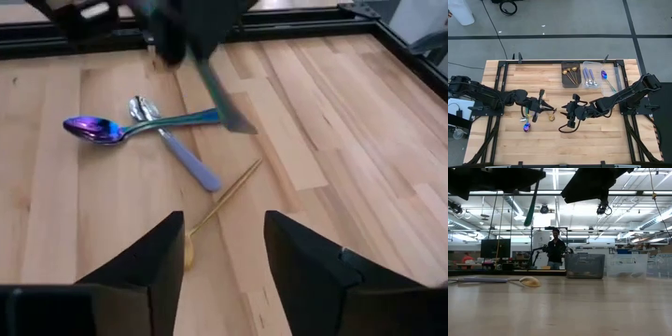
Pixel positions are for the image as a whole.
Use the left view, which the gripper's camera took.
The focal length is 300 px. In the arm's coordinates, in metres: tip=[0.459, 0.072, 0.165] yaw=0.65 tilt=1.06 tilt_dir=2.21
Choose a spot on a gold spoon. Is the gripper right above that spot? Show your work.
Gold spoon: pixel (221, 201)
Where the gripper would land: (206, 331)
Error right in the picture ≈ 0.016 m
Error up in the picture ≈ 0.121 m
Picture right, in the arm's axes = (cos(yaw), sin(yaw)) = (cos(0.65), sin(0.65)) = (0.796, 0.605)
Picture up, in the arm's axes = (-sin(yaw), cos(yaw)) = (-0.605, 0.796)
Move = error right × picture right + error up × picture up = 0.016 × (0.796, 0.605) + 0.121 × (-0.605, 0.796) = (-0.060, 0.106) m
New position = tip + move = (0.459, 0.072) + (-0.060, 0.106) = (0.399, 0.178) m
Distance to move = √((-0.060)² + 0.106²) = 0.122 m
Lined up (within 0.02 m)? 0.122 ≥ 0.02, so no
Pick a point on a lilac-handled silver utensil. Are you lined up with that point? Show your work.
Lilac-handled silver utensil: pixel (180, 153)
Where the gripper would land: (206, 331)
Error right in the picture ≈ -0.031 m
Error up in the picture ≈ 0.183 m
Picture right, in the arm's axes = (cos(yaw), sin(yaw)) = (cos(0.65), sin(0.65)) = (0.796, 0.605)
Picture up, in the arm's axes = (-sin(yaw), cos(yaw)) = (-0.605, 0.796)
Move = error right × picture right + error up × picture up = -0.031 × (0.796, 0.605) + 0.183 × (-0.605, 0.796) = (-0.135, 0.127) m
New position = tip + move = (0.459, 0.072) + (-0.135, 0.127) = (0.324, 0.199) m
Distance to move = √((-0.135)² + 0.127²) = 0.185 m
Lined up (within 0.02 m)? 0.185 ≥ 0.02, so no
